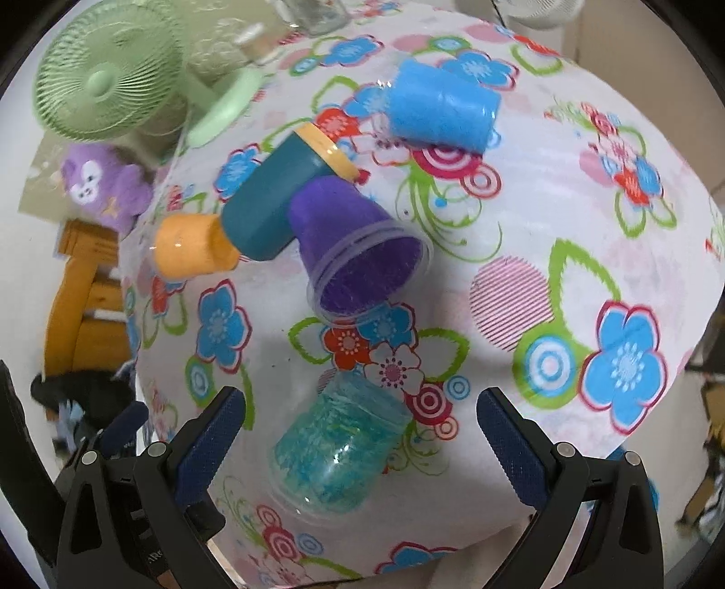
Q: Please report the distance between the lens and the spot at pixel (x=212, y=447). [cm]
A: 8 cm
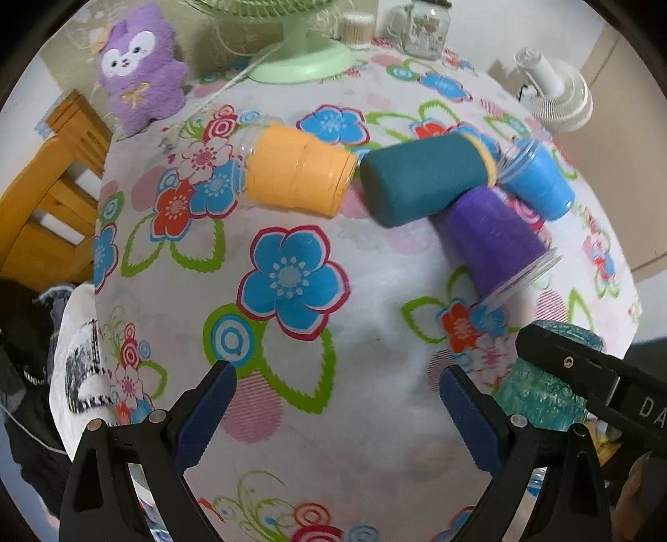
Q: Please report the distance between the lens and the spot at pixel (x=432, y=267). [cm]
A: 20 cm
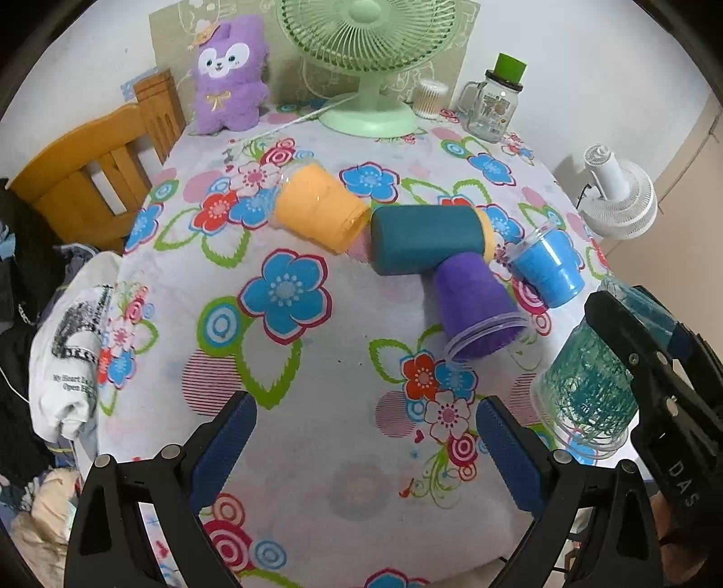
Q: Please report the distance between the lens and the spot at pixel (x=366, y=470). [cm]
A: 19 cm
